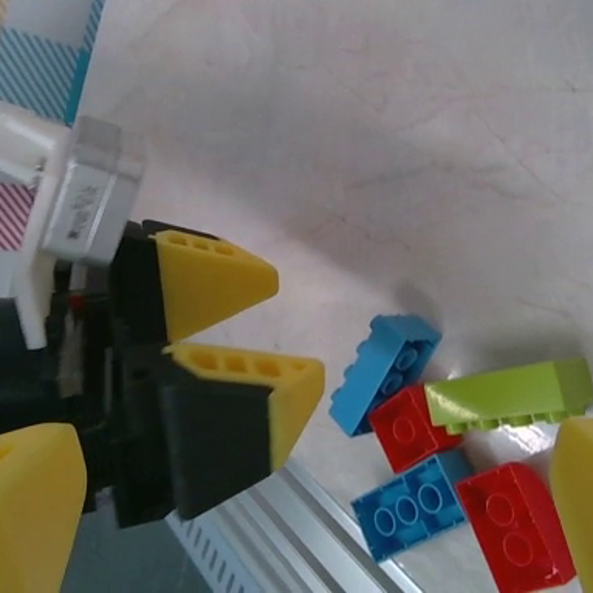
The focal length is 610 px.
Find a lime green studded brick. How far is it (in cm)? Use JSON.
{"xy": [551, 390], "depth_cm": 23.8}
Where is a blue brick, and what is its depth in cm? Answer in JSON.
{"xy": [394, 356], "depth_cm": 29.4}
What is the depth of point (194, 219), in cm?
48.4
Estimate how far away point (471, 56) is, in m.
0.315
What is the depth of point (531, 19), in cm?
29.2
